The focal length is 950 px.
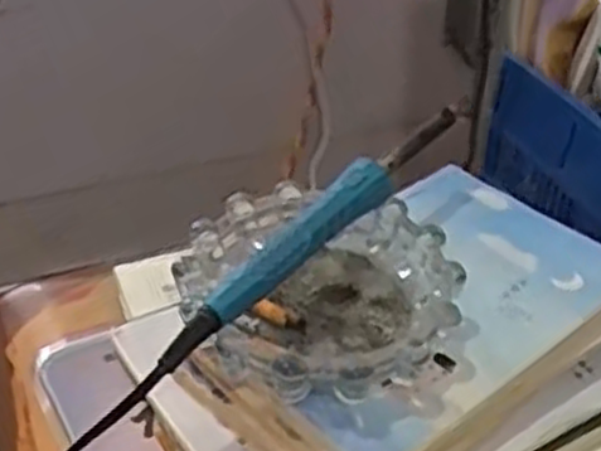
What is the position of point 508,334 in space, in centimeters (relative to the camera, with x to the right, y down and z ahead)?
(10.3, 5.4, 47.3)

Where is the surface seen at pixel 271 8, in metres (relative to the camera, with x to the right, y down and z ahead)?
(-0.030, -0.228, 0.995)

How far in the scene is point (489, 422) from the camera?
0.444 metres

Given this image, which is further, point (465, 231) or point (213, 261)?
point (465, 231)

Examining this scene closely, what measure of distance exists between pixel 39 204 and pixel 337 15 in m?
0.363

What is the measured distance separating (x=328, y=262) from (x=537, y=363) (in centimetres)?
11.9

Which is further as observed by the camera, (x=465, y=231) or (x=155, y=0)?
(x=155, y=0)

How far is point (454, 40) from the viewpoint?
1023mm

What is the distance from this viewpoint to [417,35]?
1032 mm

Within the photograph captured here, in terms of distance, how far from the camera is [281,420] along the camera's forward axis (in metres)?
0.441

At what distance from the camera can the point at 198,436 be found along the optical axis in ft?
1.497

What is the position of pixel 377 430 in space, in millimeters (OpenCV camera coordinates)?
(34, 91, 422)

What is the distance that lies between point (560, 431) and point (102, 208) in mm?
667

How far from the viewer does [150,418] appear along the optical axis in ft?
1.562

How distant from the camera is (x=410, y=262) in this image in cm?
48.0

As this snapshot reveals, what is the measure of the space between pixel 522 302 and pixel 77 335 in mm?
244

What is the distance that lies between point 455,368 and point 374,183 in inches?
3.94

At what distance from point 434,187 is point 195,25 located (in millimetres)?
502

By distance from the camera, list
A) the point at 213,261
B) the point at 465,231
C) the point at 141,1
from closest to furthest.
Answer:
the point at 213,261
the point at 465,231
the point at 141,1

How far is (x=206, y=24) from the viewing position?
0.989 m

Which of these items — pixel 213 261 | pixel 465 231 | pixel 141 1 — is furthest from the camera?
pixel 141 1

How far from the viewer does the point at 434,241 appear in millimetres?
472

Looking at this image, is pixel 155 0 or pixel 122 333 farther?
pixel 155 0
